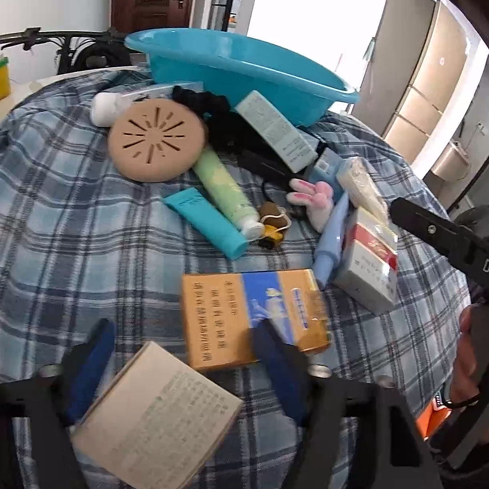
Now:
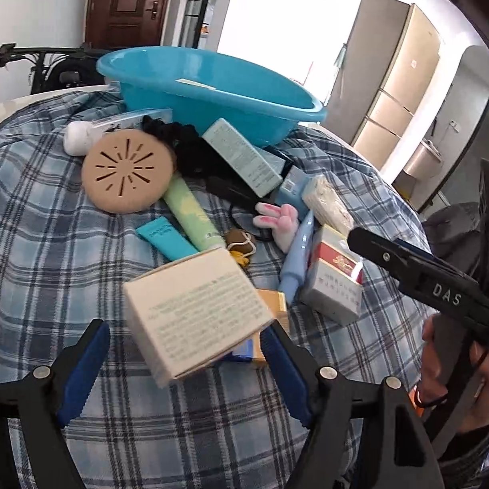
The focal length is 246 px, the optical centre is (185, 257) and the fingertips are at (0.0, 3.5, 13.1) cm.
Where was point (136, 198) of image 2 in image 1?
[164, 166]
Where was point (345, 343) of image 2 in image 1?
[377, 334]
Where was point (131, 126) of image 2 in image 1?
[161, 96]
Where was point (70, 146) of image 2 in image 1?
[97, 117]
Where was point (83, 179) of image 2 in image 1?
[110, 147]
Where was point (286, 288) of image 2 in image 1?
[320, 269]
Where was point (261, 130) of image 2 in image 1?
[294, 108]
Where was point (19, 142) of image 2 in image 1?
[44, 112]
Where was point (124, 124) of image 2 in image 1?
[154, 94]
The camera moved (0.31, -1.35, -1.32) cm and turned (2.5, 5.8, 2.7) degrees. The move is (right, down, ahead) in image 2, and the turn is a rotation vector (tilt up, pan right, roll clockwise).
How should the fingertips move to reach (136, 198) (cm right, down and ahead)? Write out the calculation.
In image 1: (164, 166)
Lens distortion: too large to triangulate
Estimated depth ~ 20.1 cm
Right of the camera ~ -4.1 cm
Down from the camera ~ -5.0 cm
Offset = (right, down, depth) - fingertips = (-4.1, -5.0, 20.1) - (0.0, 3.5, 13.1) = (-4.1, -8.5, 7.0) cm
Would the fingertips close on that exact spot? no
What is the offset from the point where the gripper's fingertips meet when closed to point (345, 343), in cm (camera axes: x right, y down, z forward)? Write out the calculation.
In image 1: (377, 334)
Lens distortion: too large to triangulate
Estimated depth ~ 17.3 cm
Right of the camera ~ 14.1 cm
Down from the camera ~ 7.6 cm
Offset = (right, down, depth) - fingertips = (14.1, 7.6, 17.3) - (0.0, 3.5, 13.1) = (14.1, 4.1, 4.2) cm
Would the fingertips close on that exact spot? no
